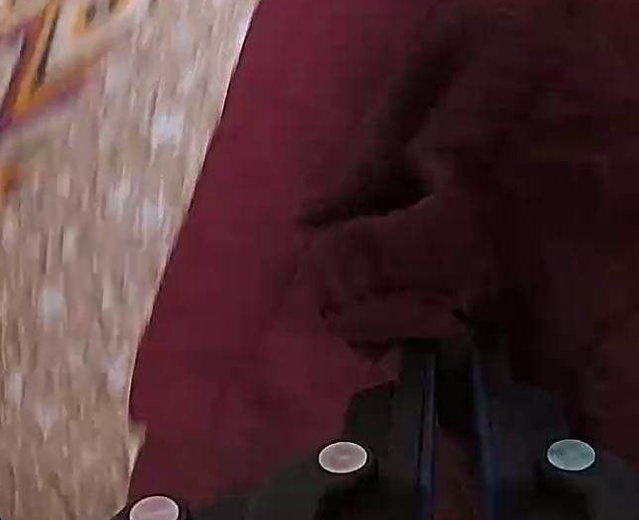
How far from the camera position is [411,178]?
132 mm

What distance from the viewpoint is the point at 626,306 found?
0.119m

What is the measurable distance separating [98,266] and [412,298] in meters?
0.170

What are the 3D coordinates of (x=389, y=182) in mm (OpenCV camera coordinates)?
(15, -17, 133)

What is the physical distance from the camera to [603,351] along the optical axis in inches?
4.60

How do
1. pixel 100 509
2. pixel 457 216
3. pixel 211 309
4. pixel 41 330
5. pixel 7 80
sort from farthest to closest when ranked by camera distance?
1. pixel 7 80
2. pixel 41 330
3. pixel 100 509
4. pixel 211 309
5. pixel 457 216

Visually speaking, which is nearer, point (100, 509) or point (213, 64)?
point (100, 509)

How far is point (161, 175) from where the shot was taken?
0.828ft

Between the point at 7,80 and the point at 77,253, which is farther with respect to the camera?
the point at 7,80

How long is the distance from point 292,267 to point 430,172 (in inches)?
1.72

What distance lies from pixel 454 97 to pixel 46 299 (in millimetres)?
198

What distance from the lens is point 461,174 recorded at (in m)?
0.129

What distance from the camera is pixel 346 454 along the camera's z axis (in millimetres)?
82

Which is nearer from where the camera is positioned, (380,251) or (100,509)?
(380,251)

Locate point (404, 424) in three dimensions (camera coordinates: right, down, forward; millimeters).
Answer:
(12, 25, 90)

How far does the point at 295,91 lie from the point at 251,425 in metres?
0.091

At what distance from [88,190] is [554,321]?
0.216 metres

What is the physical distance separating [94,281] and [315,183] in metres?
0.132

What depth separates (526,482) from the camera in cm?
7.4

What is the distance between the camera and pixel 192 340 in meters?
0.168

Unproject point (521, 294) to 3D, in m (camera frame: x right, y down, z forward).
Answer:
(0.043, 0.008, 0.125)

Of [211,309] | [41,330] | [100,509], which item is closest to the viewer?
[211,309]

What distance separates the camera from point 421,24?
0.505 ft
